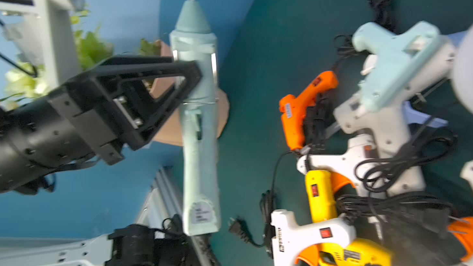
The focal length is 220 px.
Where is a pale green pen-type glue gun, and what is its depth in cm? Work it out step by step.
Position in the image: (199, 149)
Endpoints: (179, 115), (219, 112)
Size in pixels = √((219 - 179)² + (115 - 112)²) = 40 px
Real size ≈ 3.6 cm
Distance = focal length × real size / size in pixels = 220 × 3.6 / 40 = 19.8 cm
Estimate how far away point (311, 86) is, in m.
0.358
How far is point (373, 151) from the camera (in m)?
0.272
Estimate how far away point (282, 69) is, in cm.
45.2
